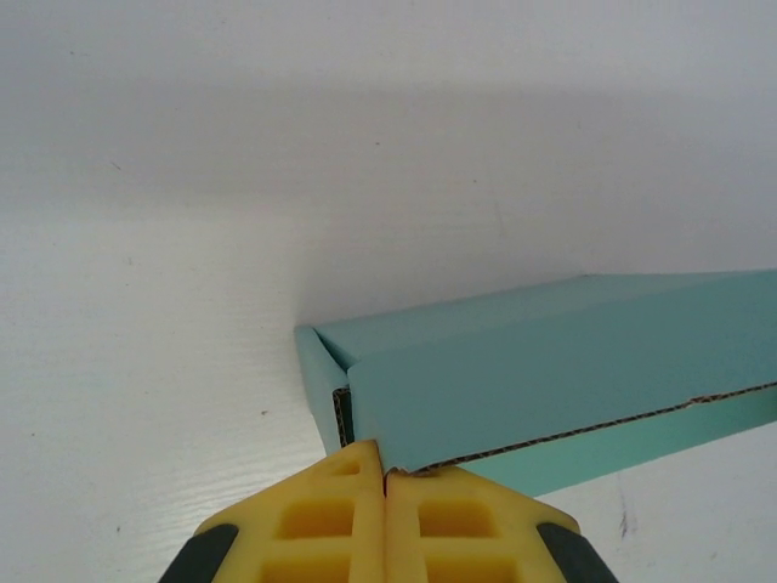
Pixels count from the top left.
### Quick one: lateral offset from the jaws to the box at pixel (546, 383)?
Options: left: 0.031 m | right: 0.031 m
right: 0.031 m

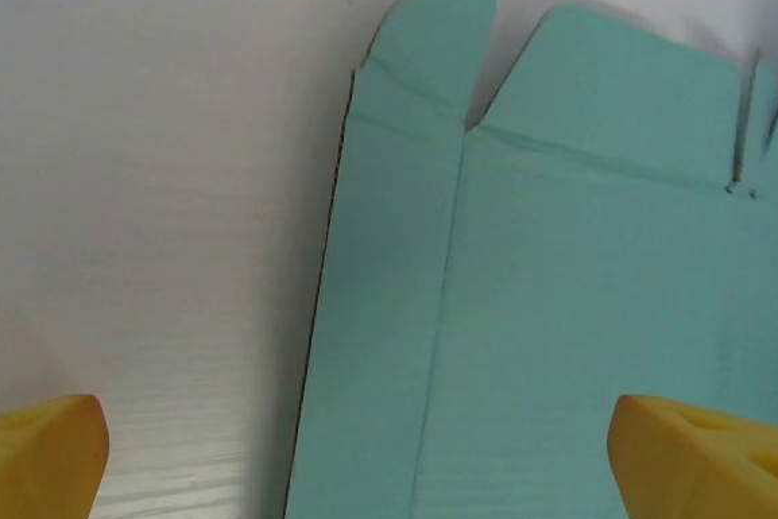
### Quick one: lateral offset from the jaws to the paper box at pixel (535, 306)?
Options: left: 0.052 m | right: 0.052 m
right: 0.052 m

